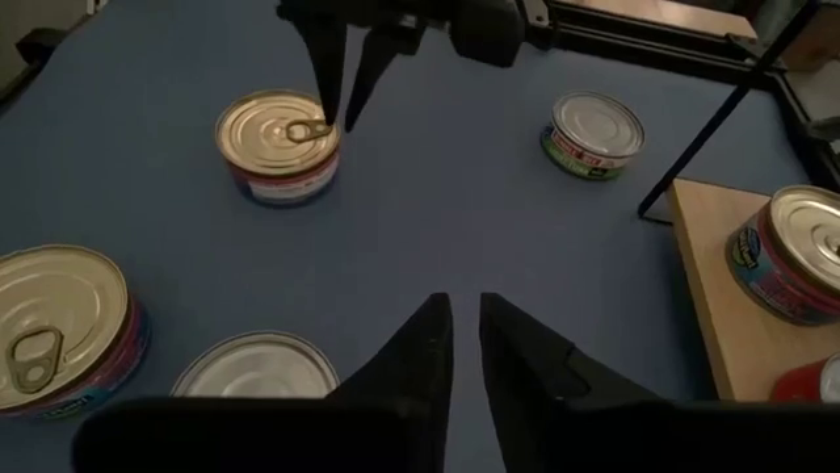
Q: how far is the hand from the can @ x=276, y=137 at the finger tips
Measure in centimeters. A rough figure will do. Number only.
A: 24
